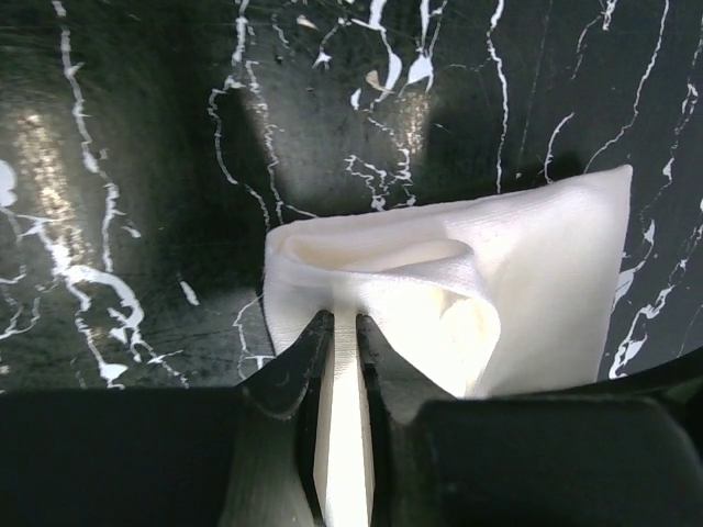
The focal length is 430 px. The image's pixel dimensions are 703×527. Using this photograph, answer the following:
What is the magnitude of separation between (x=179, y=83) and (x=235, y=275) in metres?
0.062

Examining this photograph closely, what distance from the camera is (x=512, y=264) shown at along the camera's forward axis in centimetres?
18.0

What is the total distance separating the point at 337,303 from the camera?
15.3cm

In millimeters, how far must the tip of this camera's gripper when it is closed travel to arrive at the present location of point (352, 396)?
46

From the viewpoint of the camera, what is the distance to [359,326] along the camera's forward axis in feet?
0.423

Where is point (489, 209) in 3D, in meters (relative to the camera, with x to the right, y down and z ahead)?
(0.052, -0.023, 0.165)

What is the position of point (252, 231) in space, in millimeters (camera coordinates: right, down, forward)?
(-34, -12, 145)

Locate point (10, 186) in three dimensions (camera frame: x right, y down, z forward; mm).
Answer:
(-93, -22, 115)

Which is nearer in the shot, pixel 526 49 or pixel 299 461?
pixel 299 461

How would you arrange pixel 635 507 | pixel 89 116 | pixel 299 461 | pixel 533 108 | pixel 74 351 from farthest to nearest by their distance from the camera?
pixel 533 108
pixel 74 351
pixel 89 116
pixel 299 461
pixel 635 507

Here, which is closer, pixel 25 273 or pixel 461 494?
pixel 461 494

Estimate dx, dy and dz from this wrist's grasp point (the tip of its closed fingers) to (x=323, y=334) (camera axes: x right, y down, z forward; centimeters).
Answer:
(-0.6, -0.1, -3.0)

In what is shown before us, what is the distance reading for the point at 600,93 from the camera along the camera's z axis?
0.562 ft

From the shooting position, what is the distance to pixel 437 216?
0.160 m

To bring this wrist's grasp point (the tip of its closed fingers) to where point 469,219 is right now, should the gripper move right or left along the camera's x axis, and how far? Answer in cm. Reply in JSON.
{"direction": "right", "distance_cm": 4.6}

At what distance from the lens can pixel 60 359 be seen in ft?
0.461

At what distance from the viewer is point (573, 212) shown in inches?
6.78

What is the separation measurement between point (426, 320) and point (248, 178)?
0.284 feet

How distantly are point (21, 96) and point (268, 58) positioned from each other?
0.064m

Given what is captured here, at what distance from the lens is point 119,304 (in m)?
0.139

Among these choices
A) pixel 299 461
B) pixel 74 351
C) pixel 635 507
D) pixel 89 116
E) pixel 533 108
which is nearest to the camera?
pixel 635 507

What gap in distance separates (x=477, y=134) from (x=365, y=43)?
0.179ft

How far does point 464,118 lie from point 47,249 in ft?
0.466

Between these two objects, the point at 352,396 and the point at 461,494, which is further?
the point at 352,396

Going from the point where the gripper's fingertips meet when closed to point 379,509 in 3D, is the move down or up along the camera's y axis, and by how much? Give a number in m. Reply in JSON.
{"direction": "down", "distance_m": 0.023}

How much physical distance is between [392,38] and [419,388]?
10.8cm

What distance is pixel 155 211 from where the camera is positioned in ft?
0.429
